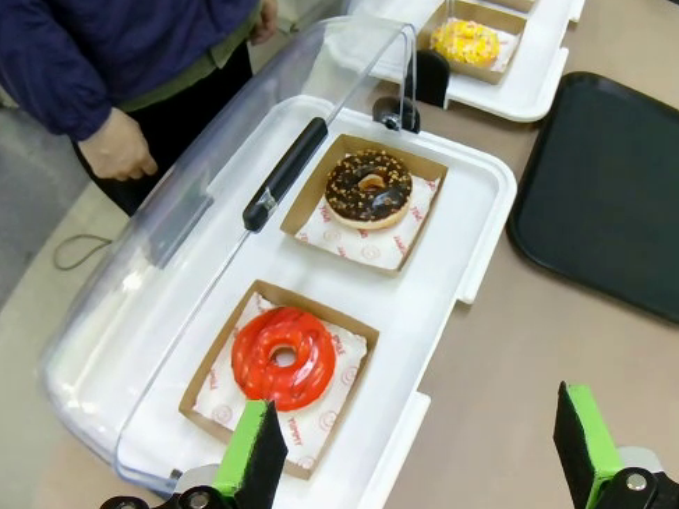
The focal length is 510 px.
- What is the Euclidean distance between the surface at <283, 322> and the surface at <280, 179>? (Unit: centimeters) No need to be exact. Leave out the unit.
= 16
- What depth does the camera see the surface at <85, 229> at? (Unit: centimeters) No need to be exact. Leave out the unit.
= 172
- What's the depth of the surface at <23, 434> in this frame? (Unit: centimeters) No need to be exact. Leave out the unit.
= 134
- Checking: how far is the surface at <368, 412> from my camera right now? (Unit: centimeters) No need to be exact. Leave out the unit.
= 43
